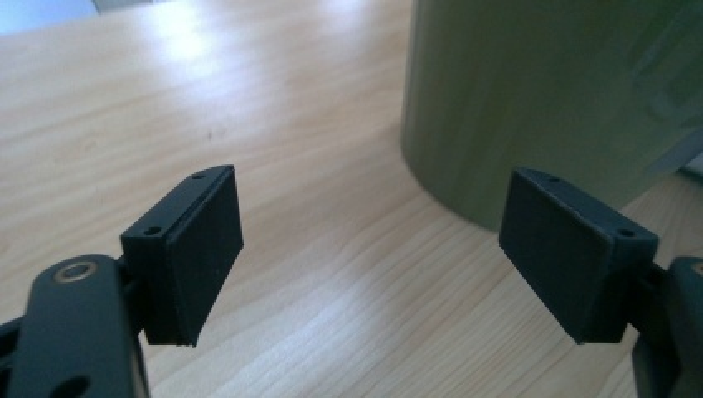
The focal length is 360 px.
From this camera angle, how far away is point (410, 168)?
257 mm

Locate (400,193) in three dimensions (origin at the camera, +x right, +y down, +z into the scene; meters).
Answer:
(0.033, -0.004, 0.245)

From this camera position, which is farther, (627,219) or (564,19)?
(564,19)

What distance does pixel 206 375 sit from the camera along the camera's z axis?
0.559 feet

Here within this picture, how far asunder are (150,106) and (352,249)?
0.672ft

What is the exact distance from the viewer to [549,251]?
0.287 ft

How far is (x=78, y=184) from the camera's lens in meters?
0.235

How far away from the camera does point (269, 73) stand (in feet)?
1.059

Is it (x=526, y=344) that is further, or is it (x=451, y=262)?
(x=451, y=262)

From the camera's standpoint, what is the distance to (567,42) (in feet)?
0.437

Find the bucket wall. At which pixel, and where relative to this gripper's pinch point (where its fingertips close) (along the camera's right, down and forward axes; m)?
(531, 92), offset (0.072, -0.041, 0.045)

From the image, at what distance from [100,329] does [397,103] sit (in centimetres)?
28.2

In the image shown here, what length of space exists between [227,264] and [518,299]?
0.169 m

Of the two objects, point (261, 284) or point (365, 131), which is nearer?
point (261, 284)

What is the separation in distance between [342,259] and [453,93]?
11.0 cm

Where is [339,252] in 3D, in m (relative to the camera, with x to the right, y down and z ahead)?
(-0.007, 0.032, 0.215)

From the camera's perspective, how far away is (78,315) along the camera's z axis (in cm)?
5.7

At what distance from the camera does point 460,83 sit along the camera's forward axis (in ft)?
0.574
